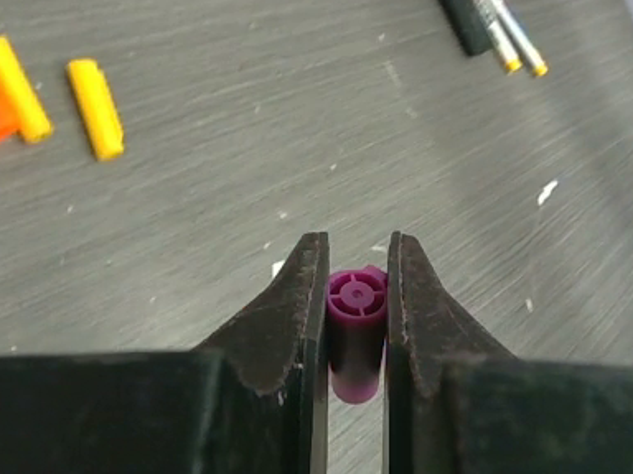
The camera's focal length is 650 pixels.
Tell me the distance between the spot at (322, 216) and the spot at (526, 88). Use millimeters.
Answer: approximately 231 mm
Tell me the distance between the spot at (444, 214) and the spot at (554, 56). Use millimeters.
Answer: approximately 216 mm
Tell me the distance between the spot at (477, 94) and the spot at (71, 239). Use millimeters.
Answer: approximately 287 mm
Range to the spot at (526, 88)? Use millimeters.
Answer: approximately 470 mm
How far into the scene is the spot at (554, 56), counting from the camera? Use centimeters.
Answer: approximately 50.7 cm
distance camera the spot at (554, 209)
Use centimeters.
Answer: approximately 45.2 cm
